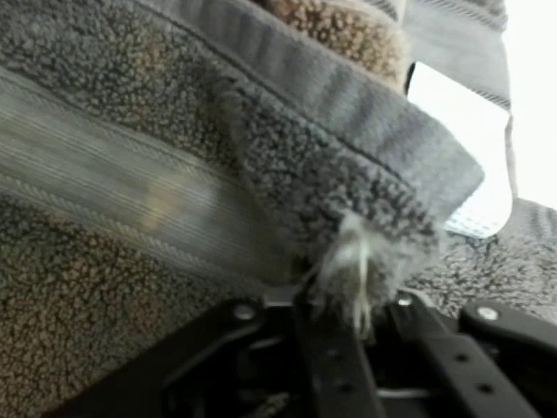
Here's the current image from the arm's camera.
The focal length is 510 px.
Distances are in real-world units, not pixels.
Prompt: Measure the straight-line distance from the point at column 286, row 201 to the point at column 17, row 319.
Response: around 9.0 centimetres

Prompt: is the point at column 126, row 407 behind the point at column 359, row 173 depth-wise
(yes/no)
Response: no

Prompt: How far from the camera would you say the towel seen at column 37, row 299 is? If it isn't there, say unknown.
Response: around 15.2 centimetres

